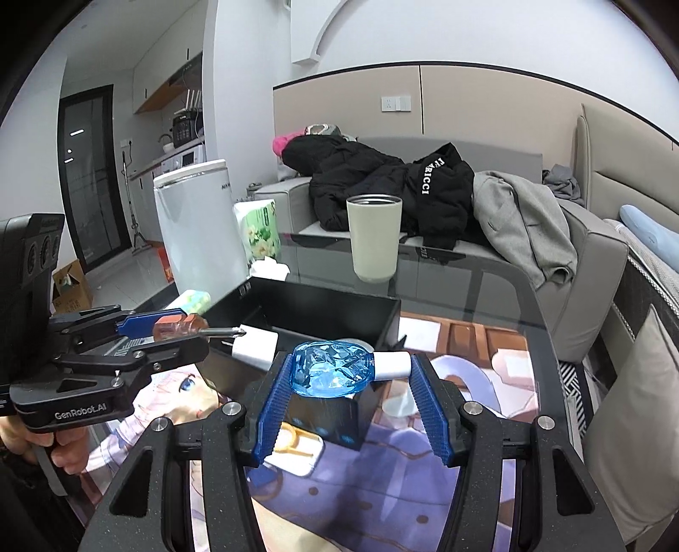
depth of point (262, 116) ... 54.5 inches
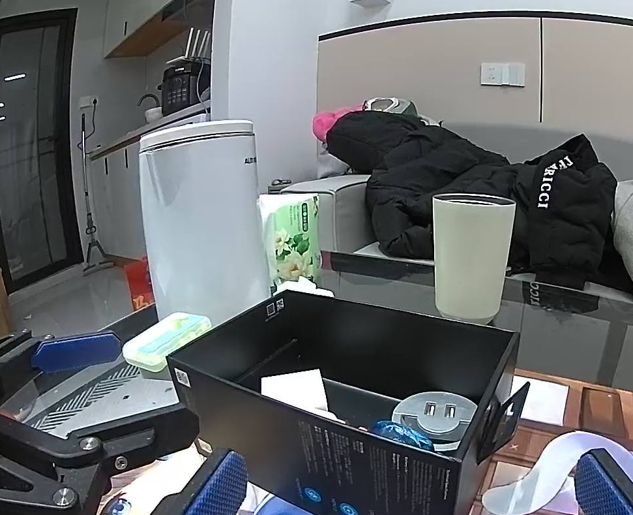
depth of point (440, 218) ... 14.9 inches
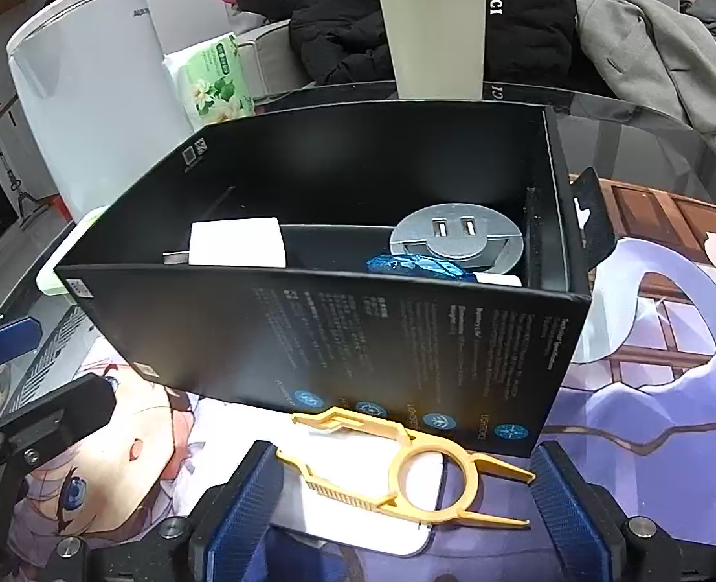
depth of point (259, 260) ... 6.6 inches
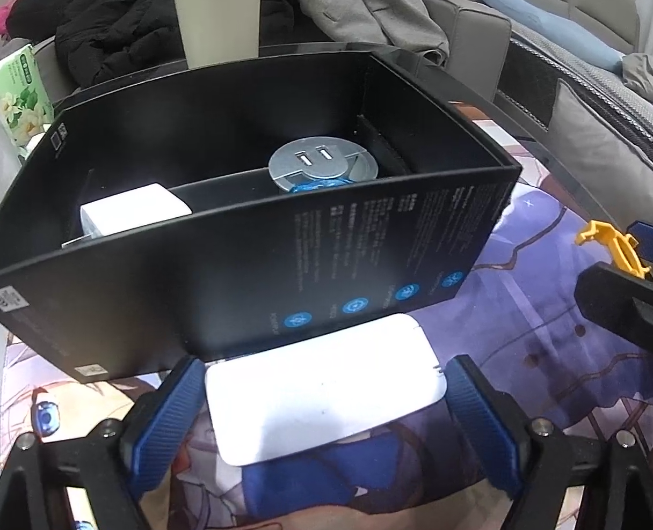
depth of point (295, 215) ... 2.9 inches
